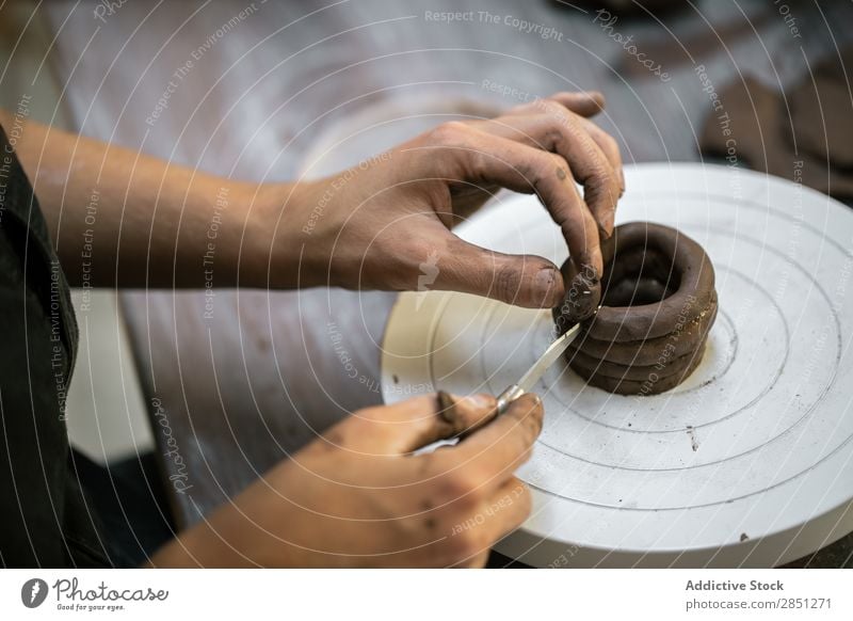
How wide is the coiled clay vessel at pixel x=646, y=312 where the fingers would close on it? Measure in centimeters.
About 7.5 centimeters.
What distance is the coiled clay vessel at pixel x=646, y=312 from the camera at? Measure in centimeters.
The coiled clay vessel at pixel x=646, y=312 sits about 49.6 centimeters away.
